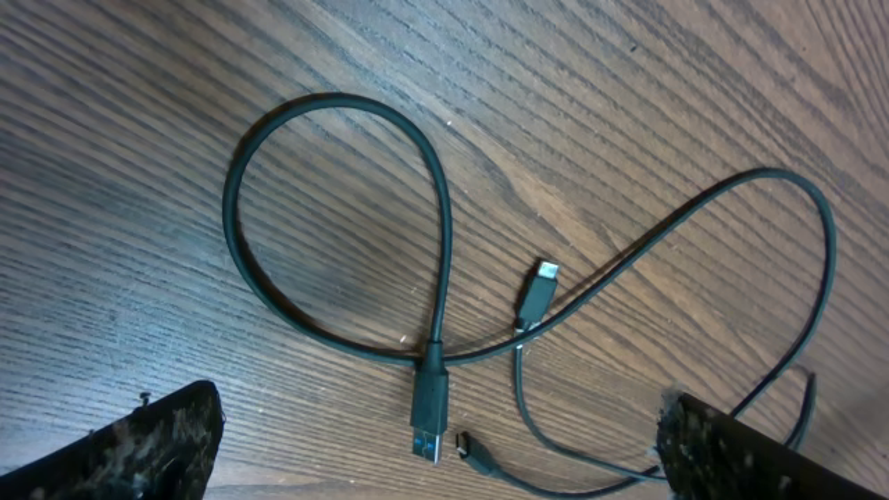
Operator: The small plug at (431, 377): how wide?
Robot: Approx. 1.5 cm.
